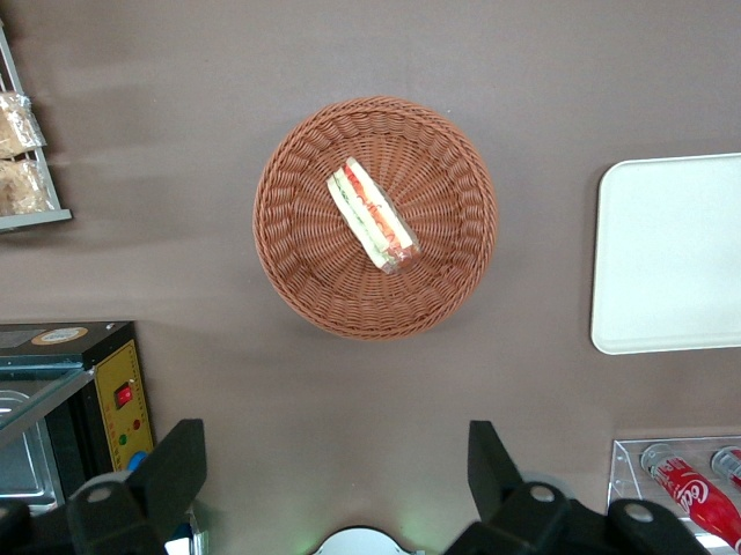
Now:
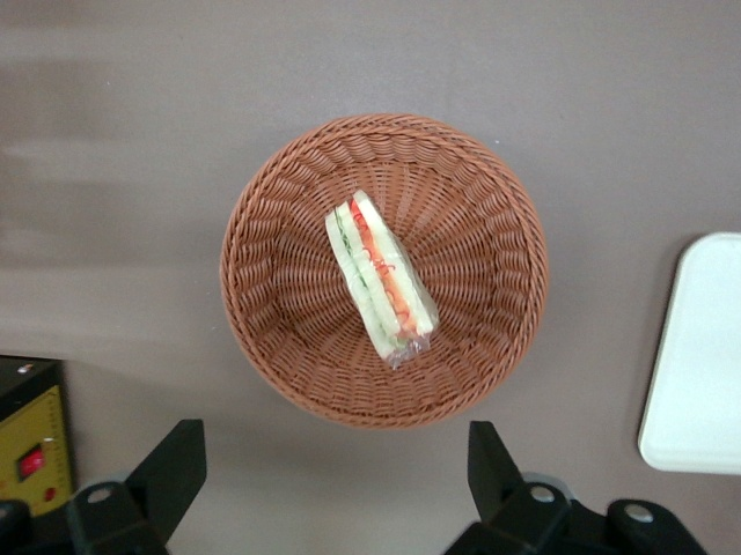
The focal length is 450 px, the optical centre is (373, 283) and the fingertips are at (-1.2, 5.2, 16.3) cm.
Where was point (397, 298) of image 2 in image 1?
[385, 226]
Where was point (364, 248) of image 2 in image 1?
[357, 196]
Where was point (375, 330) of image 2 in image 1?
[372, 249]
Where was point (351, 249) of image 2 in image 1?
[348, 199]
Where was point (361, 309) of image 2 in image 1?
[361, 238]
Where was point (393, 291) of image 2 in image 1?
[381, 222]
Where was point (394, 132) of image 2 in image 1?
[370, 110]
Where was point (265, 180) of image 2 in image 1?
[280, 156]
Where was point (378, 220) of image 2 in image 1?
[365, 175]
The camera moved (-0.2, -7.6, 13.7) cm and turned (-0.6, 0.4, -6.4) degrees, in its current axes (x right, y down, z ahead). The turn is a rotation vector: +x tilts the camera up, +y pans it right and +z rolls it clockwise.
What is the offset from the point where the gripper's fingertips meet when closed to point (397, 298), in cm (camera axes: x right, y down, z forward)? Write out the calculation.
Same point in image 1: (385, 226)
Lens distortion: small
With the camera's turn undone = (385, 226) rotated by (0.6, -0.4, 6.4) degrees = (388, 223)
Shift in y = 223 - 298 = -75 px
Pixels from centre = 223 - 283 = -60 px
Depth = (focal length * move down - pixels from centre * move ahead) / shift = (450 * (-7.6) - (-60) * 13.7) / (-75) = (-3420 - (-822)) / (-75) = -2598 / (-75) = 34.6 cm
Right of the camera = (x - centre x) * depth / focal length = (397 - 373) * 34.6 / 450 = 1.8 cm
Down from the camera = (y - centre y) * depth / focal length = (298 - 283) * 34.6 / 450 = 1.2 cm
Offset = (right, down, depth) - fingertips = (1.8, 1.2, 34.6) - (-1.2, 5.2, 16.3) = (3.0, -4.0, 18.3) cm
Between the fingers? no
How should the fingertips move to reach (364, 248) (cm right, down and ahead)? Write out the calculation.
Same point in image 1: (357, 196)
Lens distortion: small
With the camera's turn undone = (357, 196) rotated by (0.6, -0.4, 6.4) degrees = (364, 190)
Shift in y = 190 - 248 = -58 px
Pixels from centre = 190 - 283 = -93 px
Depth = (focal length * move down - pixels from centre * move ahead) / shift = (450 * (-7.6) - (-93) * 13.7) / (-58) = (-3420 - (-1274.1)) / (-58) = -2145.9 / (-58) = 37.0 cm
Right of the camera = (x - centre x) * depth / focal length = (364 - 373) * 37.0 / 450 = -0.7 cm
Down from the camera = (y - centre y) * depth / focal length = (248 - 283) * 37.0 / 450 = -2.9 cm
Offset = (right, down, depth) - fingertips = (-0.7, -2.9, 37.0) - (-1.2, 5.2, 16.3) = (0.5, -8.1, 20.7) cm
Between the fingers? no
